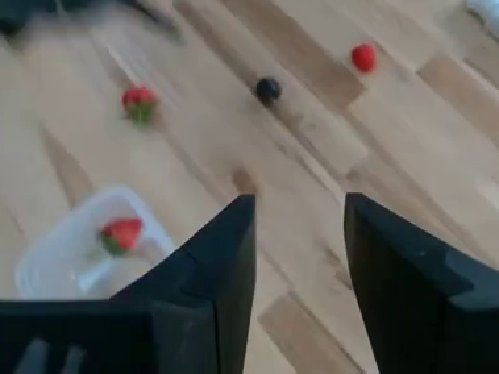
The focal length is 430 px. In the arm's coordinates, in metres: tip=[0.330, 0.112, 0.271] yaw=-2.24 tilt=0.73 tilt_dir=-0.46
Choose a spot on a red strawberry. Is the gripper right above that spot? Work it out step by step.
Red strawberry: pixel (120, 233)
Spot straight below the gripper: (338, 270)
Gap right in the image ≈ -0.191 m
Gap up in the image ≈ 0.030 m
Image right, in the arm's axes = (cos(yaw), sin(yaw)) = (cos(-2.24), sin(-2.24)) = (-0.620, -0.784)
Image up, in the arm's axes = (-sin(yaw), cos(yaw)) = (0.784, -0.620)
Move = gap right × image right + gap up × image up = -0.191 × (-0.620, -0.784) + 0.030 × (0.784, -0.620) = (0.142, 0.131) m
New position = tip + move = (0.330, 0.112) + (0.142, 0.131) = (0.472, 0.243) m
Length of the move = √(0.142² + 0.131²) = 0.193 m
Lined up (within 0.02 m)? 0.193 ≥ 0.02, so no
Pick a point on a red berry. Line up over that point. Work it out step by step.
Red berry: pixel (364, 55)
Spot straight below the gripper: (338, 270)
Gap right in the image ≈ 0.036 m
Gap up in the image ≈ 0.201 m
Image right, in the arm's axes = (cos(yaw), sin(yaw)) = (cos(-2.24), sin(-2.24)) = (-0.620, -0.784)
Image up, in the arm's axes = (-sin(yaw), cos(yaw)) = (0.784, -0.620)
Move = gap right × image right + gap up × image up = 0.036 × (-0.620, -0.784) + 0.201 × (0.784, -0.620) = (0.135, -0.153) m
New position = tip + move = (0.330, 0.112) + (0.135, -0.153) = (0.465, -0.041) m
Length of the move = √(0.135² + (-0.153)²) = 0.204 m
Already lined up (within 0.02 m)? 0.204 ≥ 0.02, so no
